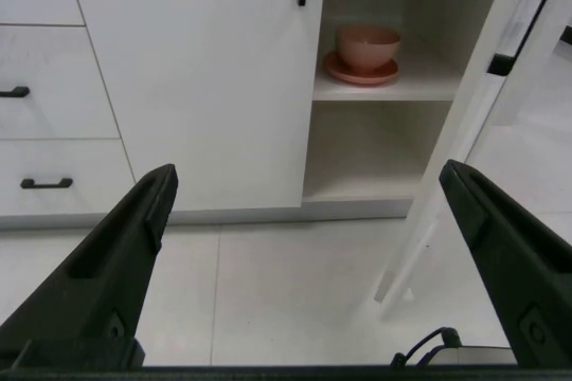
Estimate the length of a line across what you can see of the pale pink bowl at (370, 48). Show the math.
Actual span ≈ 12.5 cm
Opposite edges: (337, 48), (397, 48)
Span in the image = 397 − 337 = 60 px
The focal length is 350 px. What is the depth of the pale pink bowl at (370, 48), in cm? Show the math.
Distance from the camera = focal length × actual span / span in the image = 350 × 12.5 / 60 = 72.9 cm
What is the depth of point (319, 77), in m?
0.742
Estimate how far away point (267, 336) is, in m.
0.740
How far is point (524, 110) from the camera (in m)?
1.540
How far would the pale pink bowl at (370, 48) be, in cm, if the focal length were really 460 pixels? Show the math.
Distance from the camera = focal length × actual span / span in the image = 460 × 12.5 / 60 = 95.8 cm
